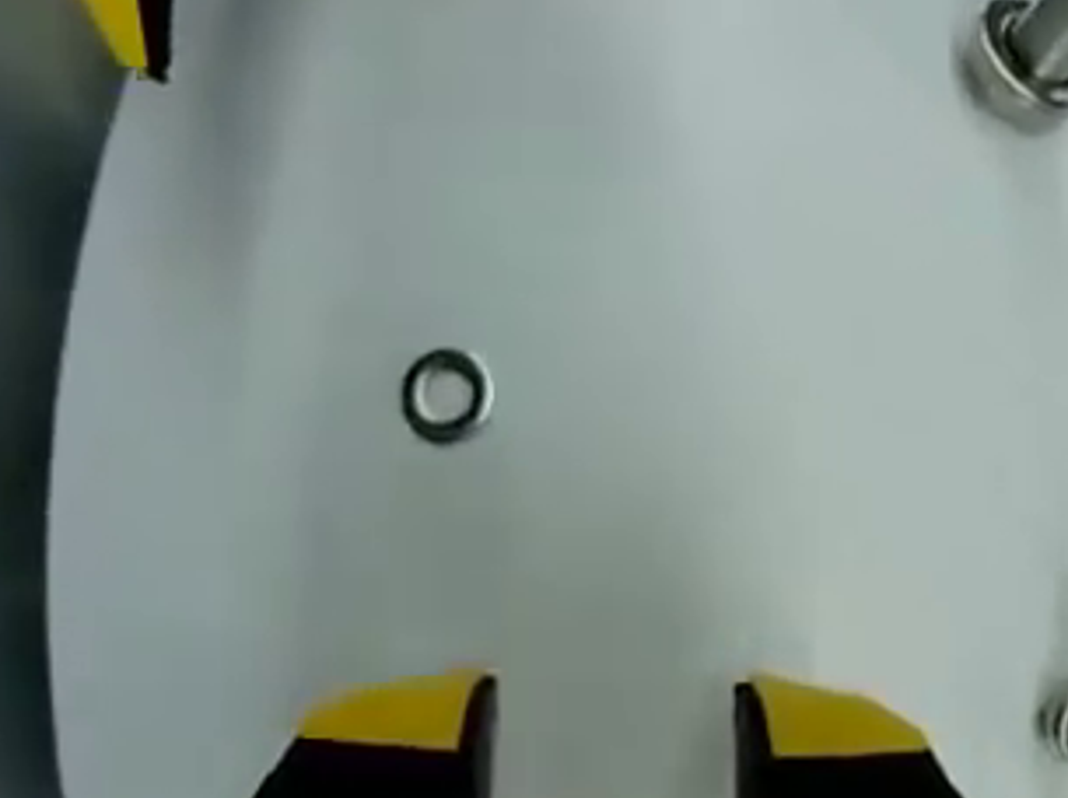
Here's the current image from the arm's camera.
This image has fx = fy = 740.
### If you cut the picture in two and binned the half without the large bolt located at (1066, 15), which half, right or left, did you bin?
Left.

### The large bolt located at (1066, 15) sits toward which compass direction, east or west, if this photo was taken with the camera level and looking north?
East.

